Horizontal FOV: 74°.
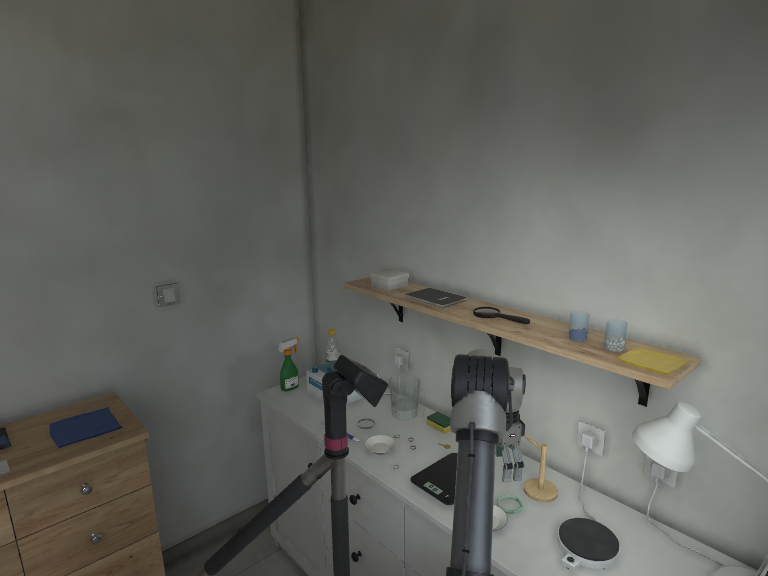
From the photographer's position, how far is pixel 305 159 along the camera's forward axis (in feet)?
7.78

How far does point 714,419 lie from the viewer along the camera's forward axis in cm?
126.9

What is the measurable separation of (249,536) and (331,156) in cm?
158.9

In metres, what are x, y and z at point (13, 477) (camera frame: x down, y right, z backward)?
(0.548, -1.072, -1.466)

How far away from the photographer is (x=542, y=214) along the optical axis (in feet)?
4.98

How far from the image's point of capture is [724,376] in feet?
4.05

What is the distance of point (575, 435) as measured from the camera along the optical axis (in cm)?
157.4

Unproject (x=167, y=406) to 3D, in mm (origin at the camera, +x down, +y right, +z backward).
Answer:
(503, -919, -2152)

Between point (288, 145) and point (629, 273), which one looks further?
point (288, 145)

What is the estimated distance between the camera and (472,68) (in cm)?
160.6

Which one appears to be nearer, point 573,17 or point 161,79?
point 573,17

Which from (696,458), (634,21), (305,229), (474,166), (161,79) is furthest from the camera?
(305,229)

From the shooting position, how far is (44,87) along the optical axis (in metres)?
1.66

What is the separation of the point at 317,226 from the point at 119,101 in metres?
0.94

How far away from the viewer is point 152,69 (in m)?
1.86

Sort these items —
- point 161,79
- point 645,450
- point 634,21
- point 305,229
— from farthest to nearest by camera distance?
point 305,229 > point 161,79 > point 634,21 > point 645,450

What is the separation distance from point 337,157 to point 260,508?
1.78 m

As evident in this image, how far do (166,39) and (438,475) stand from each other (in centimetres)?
182.0

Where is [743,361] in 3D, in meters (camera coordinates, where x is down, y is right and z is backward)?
(0.174, 0.850, -1.198)

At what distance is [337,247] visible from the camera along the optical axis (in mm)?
2320

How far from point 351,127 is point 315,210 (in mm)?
465

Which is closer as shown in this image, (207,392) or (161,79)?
(161,79)

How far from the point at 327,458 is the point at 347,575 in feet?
0.98
